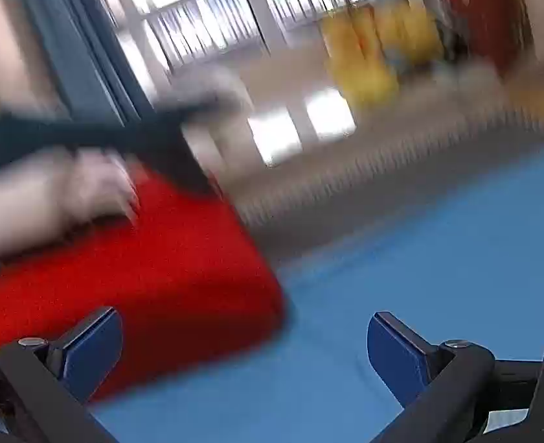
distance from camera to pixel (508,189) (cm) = 90.3
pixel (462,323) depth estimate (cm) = 65.4
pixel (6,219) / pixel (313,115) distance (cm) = 86.1
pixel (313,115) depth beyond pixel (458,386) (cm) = 122.9
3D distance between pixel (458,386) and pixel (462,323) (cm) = 63.7
